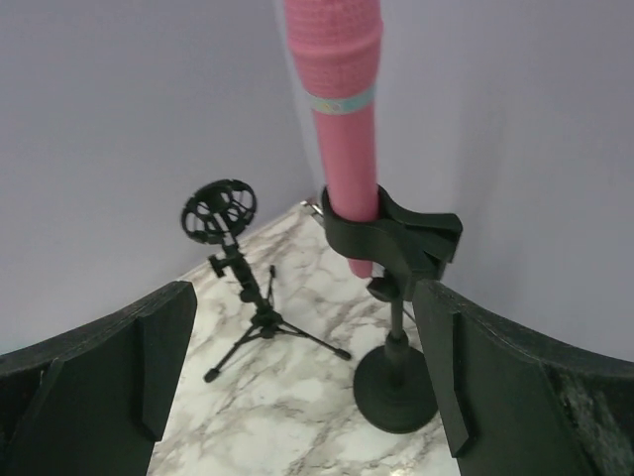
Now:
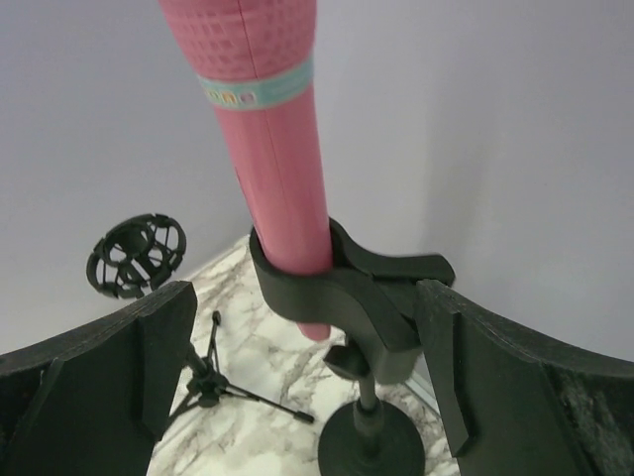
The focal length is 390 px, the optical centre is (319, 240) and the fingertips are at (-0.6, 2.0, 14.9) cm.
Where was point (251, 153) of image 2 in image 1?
[334, 141]
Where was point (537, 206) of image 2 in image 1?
[543, 185]
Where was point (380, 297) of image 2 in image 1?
[410, 239]
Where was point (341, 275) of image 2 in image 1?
[383, 223]
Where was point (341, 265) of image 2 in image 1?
[384, 217]
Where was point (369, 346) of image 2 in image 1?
[400, 275]
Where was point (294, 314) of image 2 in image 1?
[348, 251]
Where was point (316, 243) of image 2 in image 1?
[368, 201]
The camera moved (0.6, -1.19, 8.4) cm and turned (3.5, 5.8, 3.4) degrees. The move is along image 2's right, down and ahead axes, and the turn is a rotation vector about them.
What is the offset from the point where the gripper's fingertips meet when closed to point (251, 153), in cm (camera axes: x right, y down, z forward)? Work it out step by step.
In image 1: (334, 141)
Lens distortion: small
With the camera's turn undone = (334, 141) rotated by (-3.5, -5.8, -3.4) degrees = (289, 166)
Parallax in x = 289 - 251 = 38 px
Pixels from centre = 289 - 319 = -30 px
Depth = (focal length × move right - pixels from centre × move ahead) / parallax = (390 × 0.6 - (-30) × 8.4) / 38 = (234 - (-252)) / 38 = 486 / 38 = 12.8 cm
Right of the camera = (x - centre x) × depth / focal length = (251 - 319) × 12.8 / 390 = -2.2 cm
Down from the camera = (y - centre y) × depth / focal length = (153 - 240) × 12.8 / 390 = -2.9 cm
From the fingertips = (right, down, depth) - fingertips = (-2.2, -2.9, 12.8) - (-0.6, 2.0, 14.9) = (-1.6, -4.9, -2.1) cm
Would the fingertips close on that exact spot? no
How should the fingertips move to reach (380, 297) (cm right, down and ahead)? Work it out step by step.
In image 1: (410, 239)
Lens distortion: small
With the camera's turn undone = (410, 239) rotated by (-3.5, -5.8, -3.4) degrees = (370, 259)
Parallax in y = 259 - 297 = -38 px
Pixels from centre = 259 - 240 = 19 px
Depth = (focal length × move down - pixels from centre × move ahead) / parallax = (390 × (-1.19) - 19 × 8.4) / (-38) = (-464.1 - 159.6) / (-38) = -623.7 / (-38) = 16.4 cm
Right of the camera = (x - centre x) × depth / focal length = (380 - 319) × 16.4 / 390 = 2.6 cm
Down from the camera = (y - centre y) × depth / focal length = (297 - 240) × 16.4 / 390 = 2.4 cm
From the fingertips = (right, down, depth) - fingertips = (2.6, 2.4, 16.4) - (-0.6, 2.0, 14.9) = (3.2, 0.4, 1.5) cm
Would the fingertips close on that exact spot? maybe
